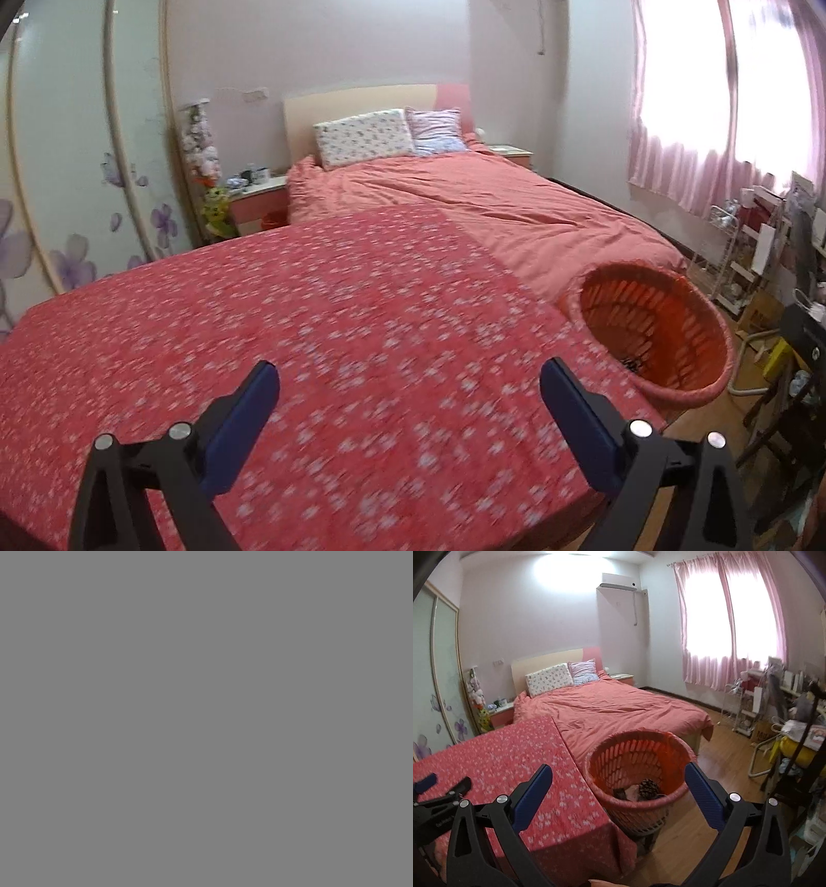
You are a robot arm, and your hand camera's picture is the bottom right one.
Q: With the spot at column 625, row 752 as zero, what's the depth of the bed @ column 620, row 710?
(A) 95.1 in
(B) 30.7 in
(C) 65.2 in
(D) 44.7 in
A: B
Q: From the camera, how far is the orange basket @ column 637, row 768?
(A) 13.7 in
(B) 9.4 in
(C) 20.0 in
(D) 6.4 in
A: C
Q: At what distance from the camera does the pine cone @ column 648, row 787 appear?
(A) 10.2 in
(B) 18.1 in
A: B
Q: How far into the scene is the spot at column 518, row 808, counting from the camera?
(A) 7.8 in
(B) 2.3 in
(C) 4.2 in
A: B
